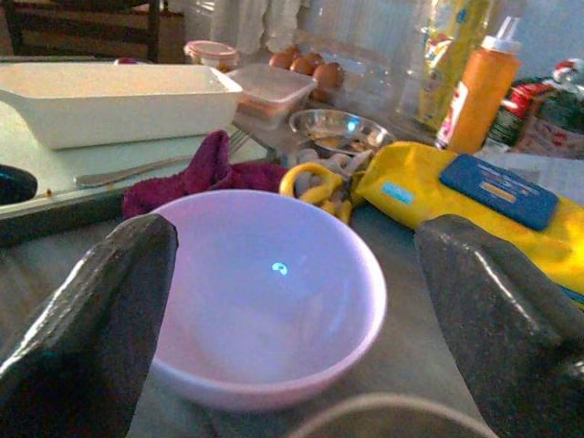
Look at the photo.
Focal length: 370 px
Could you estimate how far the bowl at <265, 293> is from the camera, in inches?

about 9.3 in

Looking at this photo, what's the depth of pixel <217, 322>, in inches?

about 8.7 in

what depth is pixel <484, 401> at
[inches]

about 2.8 in

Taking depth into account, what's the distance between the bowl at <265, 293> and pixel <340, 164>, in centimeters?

about 18.1 cm

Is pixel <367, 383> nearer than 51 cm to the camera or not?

yes

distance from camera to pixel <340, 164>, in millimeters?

about 372 mm

